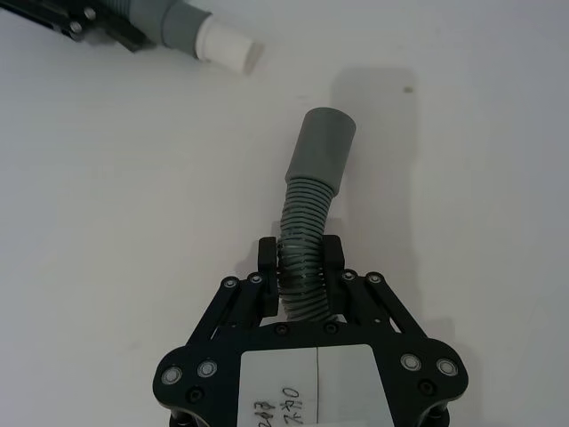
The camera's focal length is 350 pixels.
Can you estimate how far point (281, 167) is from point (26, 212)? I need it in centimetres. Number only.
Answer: 14.4
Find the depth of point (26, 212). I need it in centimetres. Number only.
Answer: 19.1
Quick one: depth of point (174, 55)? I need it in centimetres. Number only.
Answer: 19.2
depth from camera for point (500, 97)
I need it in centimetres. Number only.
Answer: 18.0
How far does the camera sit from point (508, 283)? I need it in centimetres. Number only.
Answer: 16.4
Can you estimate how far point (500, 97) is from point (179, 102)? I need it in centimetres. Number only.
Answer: 16.9
